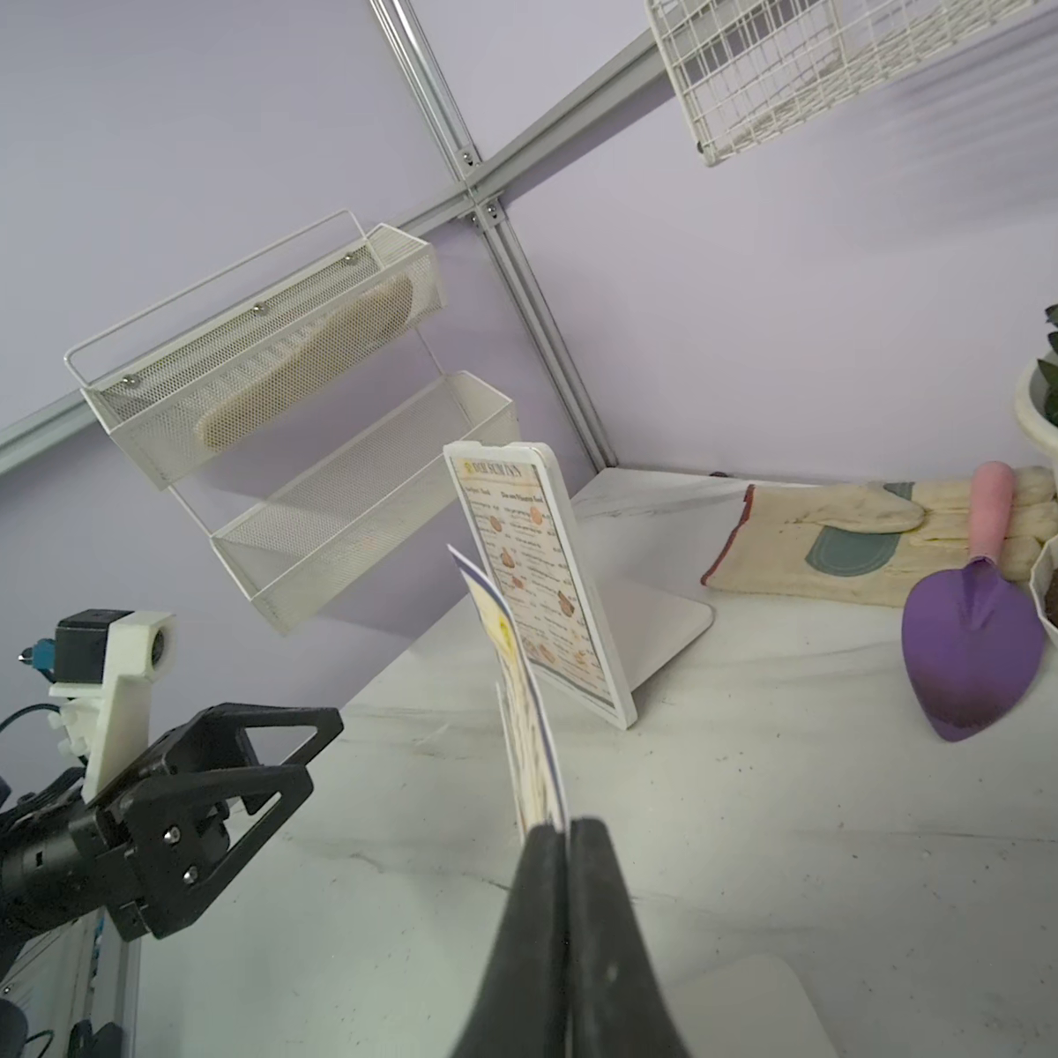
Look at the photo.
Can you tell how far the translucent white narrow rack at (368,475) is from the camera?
The translucent white narrow rack at (368,475) sits about 70.4 cm away.
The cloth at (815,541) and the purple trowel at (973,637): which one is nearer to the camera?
The purple trowel is closest.
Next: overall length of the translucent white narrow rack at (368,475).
Looks like 34.6 cm.
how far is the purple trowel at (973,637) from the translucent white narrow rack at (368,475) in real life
It comes to 60.1 cm.
